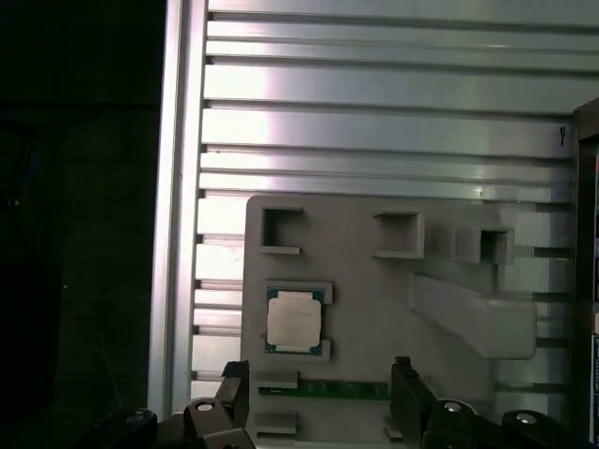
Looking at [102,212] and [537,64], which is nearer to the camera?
[537,64]

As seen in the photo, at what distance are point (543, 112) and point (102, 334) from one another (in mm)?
1238

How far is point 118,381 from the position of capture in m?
1.142

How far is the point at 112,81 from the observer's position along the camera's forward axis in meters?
1.152

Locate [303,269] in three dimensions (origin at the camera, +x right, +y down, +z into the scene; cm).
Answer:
(0.5, 3.5, 31.8)

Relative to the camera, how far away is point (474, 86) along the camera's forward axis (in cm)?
32.8

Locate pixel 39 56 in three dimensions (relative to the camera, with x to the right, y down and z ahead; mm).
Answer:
(-810, -540, 1153)

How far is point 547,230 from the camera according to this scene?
1.066 feet

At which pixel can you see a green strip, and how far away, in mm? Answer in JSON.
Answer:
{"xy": [328, 390], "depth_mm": 298}

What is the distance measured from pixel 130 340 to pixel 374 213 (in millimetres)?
1079

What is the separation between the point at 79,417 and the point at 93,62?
111.1 cm

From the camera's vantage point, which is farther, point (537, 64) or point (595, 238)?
point (537, 64)

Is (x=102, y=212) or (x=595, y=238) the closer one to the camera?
(x=595, y=238)

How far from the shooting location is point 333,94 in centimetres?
32.8

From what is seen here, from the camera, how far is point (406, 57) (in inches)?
12.93

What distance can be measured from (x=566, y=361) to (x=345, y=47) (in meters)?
0.339

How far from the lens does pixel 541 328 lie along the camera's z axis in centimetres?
32.3

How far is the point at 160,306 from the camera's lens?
0.324 metres
